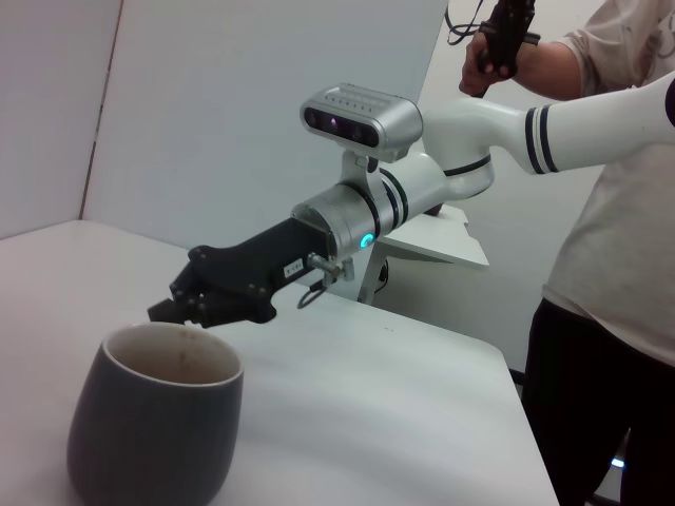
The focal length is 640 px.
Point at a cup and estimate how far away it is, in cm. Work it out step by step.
Location: (155, 422)
Edges: (76, 409), (237, 426)
Size in pixels = sqrt((237 - 76)^2 + (426 - 409)^2) = 162 px
Real size ≈ 8.7 cm
Distance = focal length * real size / size in pixels = 640 * 8.7 / 162 = 34.4 cm
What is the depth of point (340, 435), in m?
0.499
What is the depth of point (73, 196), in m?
0.835
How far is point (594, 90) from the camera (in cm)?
94.2
